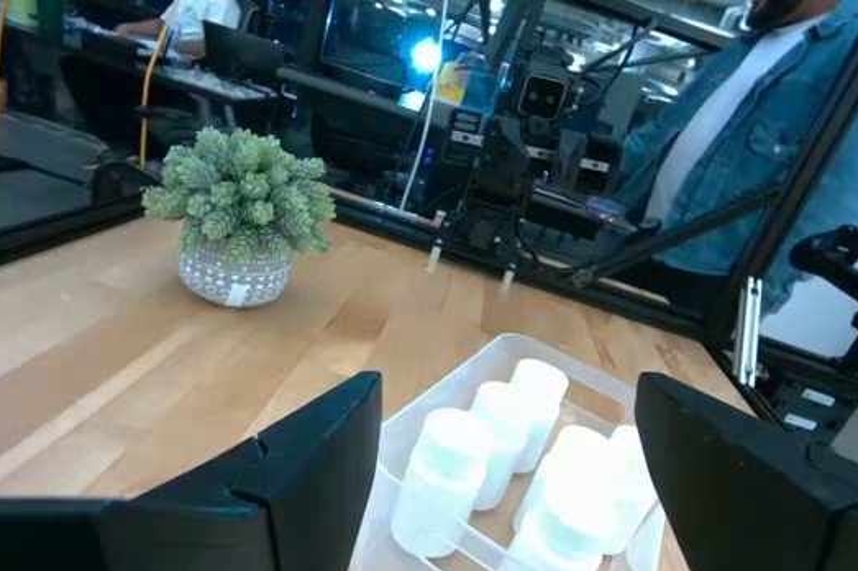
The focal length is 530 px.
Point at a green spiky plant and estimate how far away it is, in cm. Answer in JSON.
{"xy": [250, 197], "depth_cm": 40.9}
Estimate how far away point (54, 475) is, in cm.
26.5
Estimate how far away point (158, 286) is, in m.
0.460
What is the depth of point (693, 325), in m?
0.787
